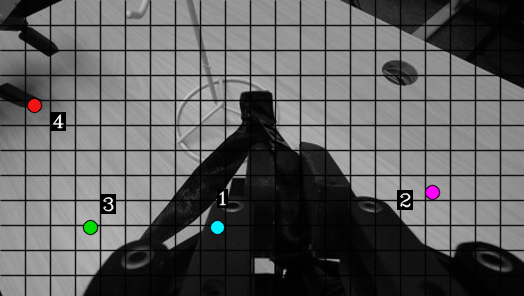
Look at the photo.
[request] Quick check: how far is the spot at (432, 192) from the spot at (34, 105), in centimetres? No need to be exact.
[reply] 52cm
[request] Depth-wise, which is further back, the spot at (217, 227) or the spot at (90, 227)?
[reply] the spot at (90, 227)
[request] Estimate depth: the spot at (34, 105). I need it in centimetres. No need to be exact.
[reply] 38cm
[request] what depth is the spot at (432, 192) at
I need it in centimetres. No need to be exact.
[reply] 29cm
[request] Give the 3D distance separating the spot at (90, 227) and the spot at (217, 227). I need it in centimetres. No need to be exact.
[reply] 29cm
